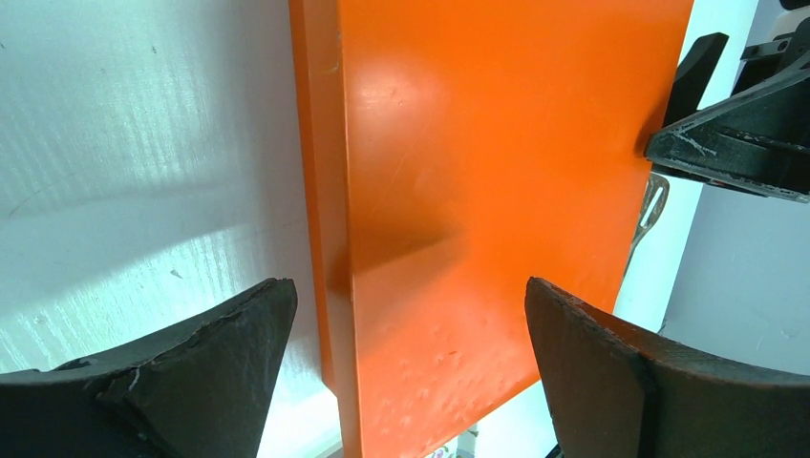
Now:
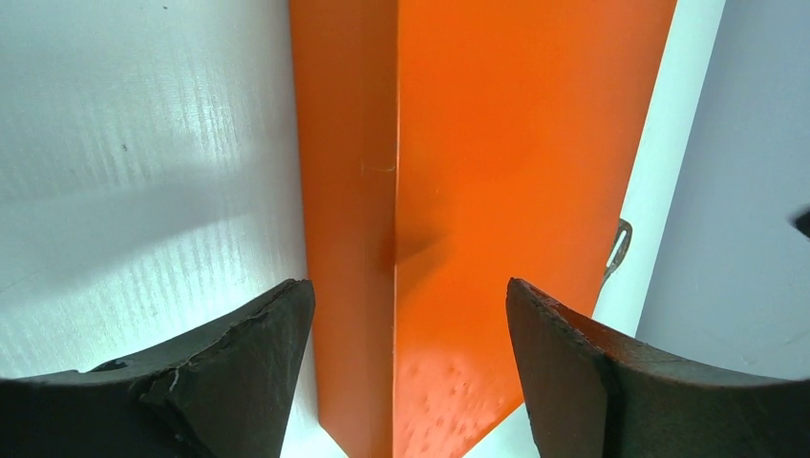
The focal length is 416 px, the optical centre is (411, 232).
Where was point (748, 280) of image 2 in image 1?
[791, 249]
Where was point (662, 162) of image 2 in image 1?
hidden
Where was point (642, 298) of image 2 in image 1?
[675, 269]
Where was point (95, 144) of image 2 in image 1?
[125, 45]
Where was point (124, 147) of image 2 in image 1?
[153, 51]
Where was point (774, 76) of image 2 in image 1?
out of view
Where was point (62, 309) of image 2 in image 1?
[97, 219]
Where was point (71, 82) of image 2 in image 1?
out of view
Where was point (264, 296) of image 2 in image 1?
on the gripper
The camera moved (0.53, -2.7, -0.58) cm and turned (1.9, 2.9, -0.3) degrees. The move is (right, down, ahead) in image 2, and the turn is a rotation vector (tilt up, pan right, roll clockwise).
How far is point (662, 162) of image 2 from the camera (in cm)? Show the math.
Same point in image 1: hidden, so can't triangulate
Depth ≈ 56.2 cm
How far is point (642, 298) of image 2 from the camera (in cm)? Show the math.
Same point in image 1: (675, 269)
Lens distortion: small
Corrected for the turn = (675, 269) rotated by (-1.9, -2.9, 0.3) degrees = (647, 283)
Disparity in y = 283 − 298 = -15 px
Pixels from centre = 283 − 232 = 51 px
Depth = (focal length × move down − pixels from centre × move ahead) / disparity = (416 × (-2.7) − 51 × (-0.58)) / (-15) = (-1123.2 − (-29.58)) / (-15) = -1093.62 / (-15) = 72.9 cm
